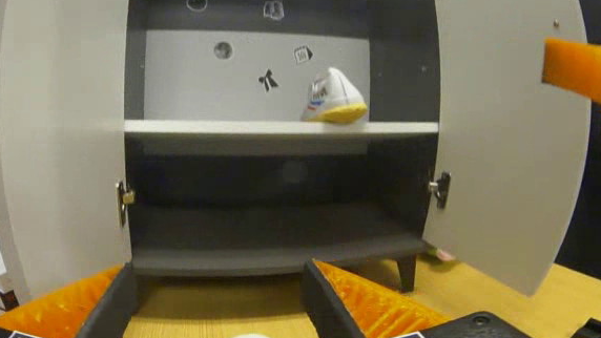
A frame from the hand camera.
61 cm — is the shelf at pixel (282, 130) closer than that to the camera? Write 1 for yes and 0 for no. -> 1
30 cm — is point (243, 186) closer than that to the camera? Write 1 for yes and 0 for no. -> 0
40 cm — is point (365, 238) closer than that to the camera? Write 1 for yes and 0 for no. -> 0
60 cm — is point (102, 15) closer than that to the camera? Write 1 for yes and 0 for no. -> 1
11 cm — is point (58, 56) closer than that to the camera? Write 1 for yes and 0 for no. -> 0
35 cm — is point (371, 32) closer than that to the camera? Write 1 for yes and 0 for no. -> 0
